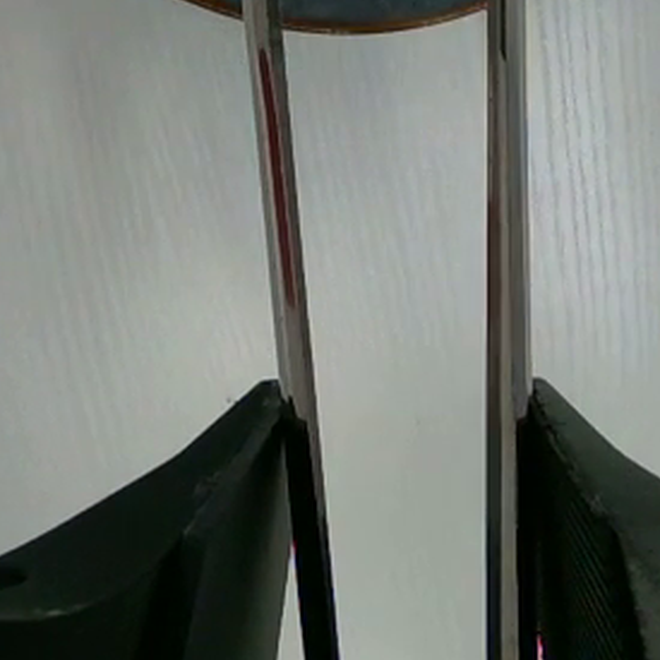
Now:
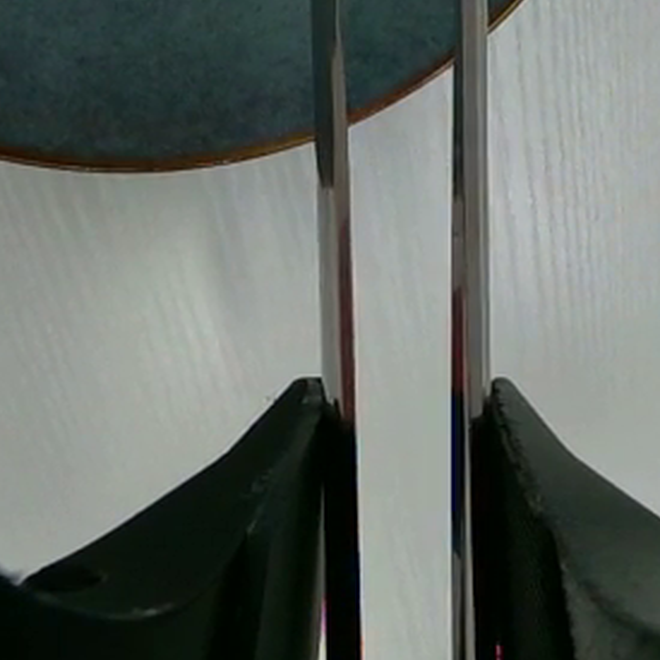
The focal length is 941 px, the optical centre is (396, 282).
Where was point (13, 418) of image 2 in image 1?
[205, 257]
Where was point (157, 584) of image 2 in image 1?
on the gripper
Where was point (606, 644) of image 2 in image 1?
on the gripper
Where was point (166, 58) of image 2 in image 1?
out of view
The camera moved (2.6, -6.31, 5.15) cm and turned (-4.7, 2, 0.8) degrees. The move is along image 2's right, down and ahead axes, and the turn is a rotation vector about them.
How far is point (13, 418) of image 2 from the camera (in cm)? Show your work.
In image 1: (205, 257)
Lens distortion: small
Corrected for the turn = (205, 257) rotated by (4.7, -2, -0.8) degrees = (168, 182)
Shift in y = 182 − 418 = -236 px
Pixels from centre = 182 − 282 = -100 px
Depth = (focal length × move down − pixels from centre × move ahead) / shift = (941 × (-6.31) − (-100) × 5.15) / (-236) = (-5937.71 − (-515)) / (-236) = -5422.71 / (-236) = 23.0 cm
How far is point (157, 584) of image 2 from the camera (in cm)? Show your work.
In image 1: it moves with the camera, so can't triangulate
Depth ≈ 7.2 cm
